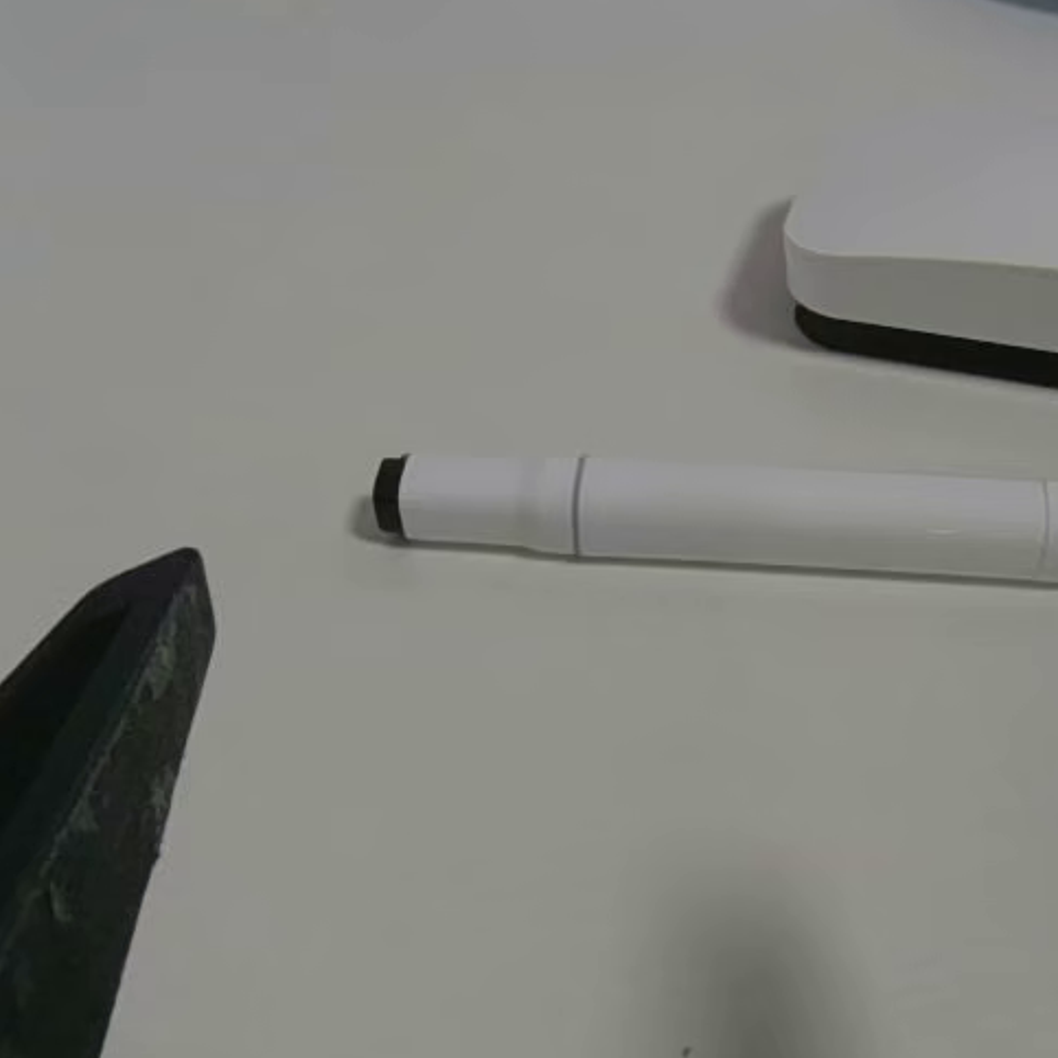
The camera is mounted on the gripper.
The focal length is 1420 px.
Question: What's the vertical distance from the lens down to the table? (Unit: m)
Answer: ~0.170 m

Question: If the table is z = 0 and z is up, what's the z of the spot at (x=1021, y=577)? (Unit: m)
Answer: ~0.000 m

